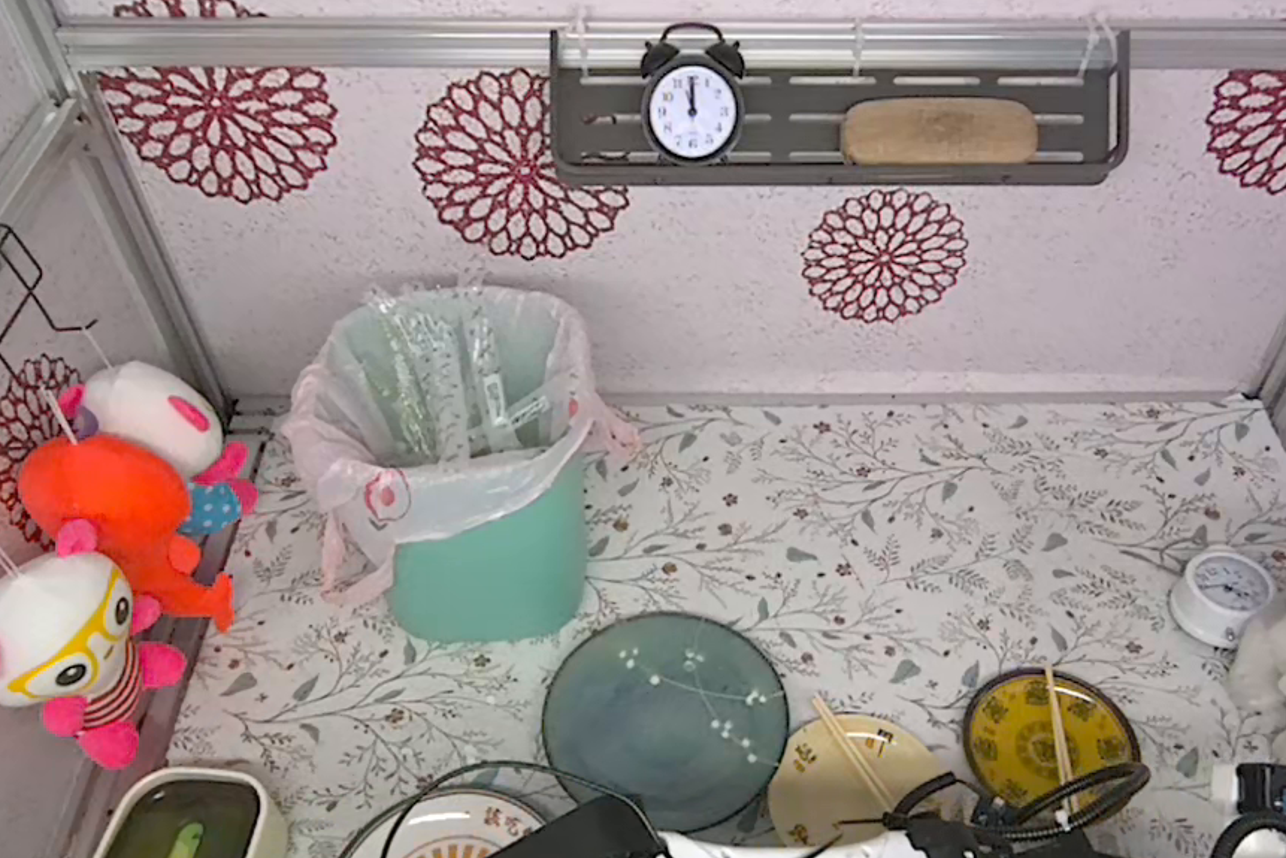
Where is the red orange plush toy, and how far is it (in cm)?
(97, 486), 91.3 cm
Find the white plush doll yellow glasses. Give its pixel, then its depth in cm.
(91, 667), 83.6 cm
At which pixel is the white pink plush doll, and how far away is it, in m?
(151, 402), 0.954 m
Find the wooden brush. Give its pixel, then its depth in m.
(873, 132), 0.926 m
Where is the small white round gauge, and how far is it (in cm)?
(1221, 588), 103.1 cm
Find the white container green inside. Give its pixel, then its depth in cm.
(166, 843), 86.6 cm
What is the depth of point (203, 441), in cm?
98.0
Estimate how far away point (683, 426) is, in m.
1.223
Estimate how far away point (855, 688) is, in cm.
101.2
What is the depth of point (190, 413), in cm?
95.3
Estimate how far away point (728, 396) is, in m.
1.273
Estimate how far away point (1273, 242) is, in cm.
113.2
